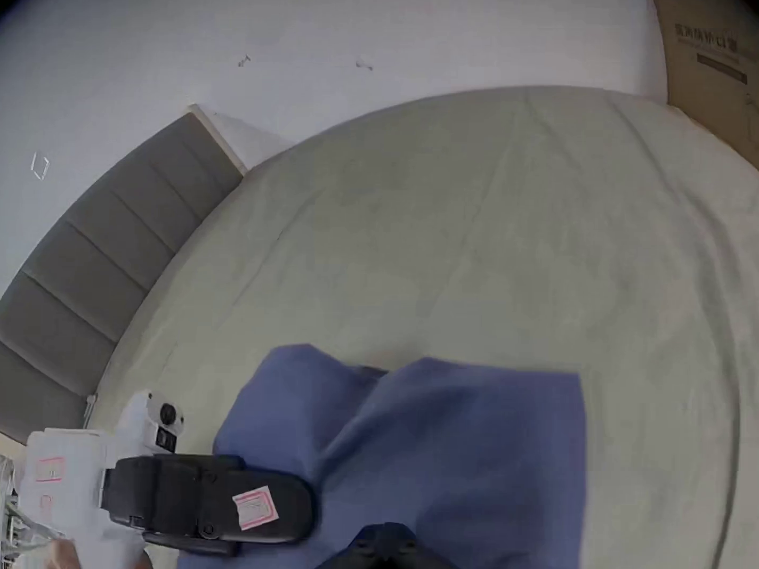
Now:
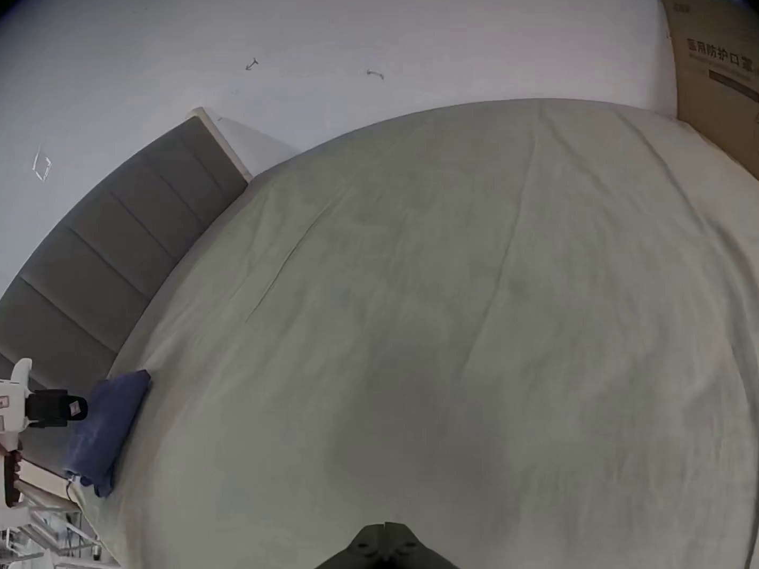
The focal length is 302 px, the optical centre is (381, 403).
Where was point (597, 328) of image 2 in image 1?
[559, 286]
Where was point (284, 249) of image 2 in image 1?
[271, 235]
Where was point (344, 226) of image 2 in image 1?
[326, 210]
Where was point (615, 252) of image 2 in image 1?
[583, 218]
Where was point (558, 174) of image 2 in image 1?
[533, 151]
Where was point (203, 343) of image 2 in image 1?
[195, 326]
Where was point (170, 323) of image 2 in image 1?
[166, 311]
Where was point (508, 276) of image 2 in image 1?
[473, 244]
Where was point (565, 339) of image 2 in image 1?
[525, 297]
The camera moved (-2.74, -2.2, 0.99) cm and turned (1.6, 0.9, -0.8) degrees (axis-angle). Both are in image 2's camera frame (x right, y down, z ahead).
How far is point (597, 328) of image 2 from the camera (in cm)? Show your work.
Match in image 1: (559, 286)
Lens distortion: too large to triangulate
Depth ≈ 17.0 cm
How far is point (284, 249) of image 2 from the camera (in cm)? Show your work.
Match in image 1: (271, 235)
Lens distortion: too large to triangulate
Depth ≈ 37.3 cm
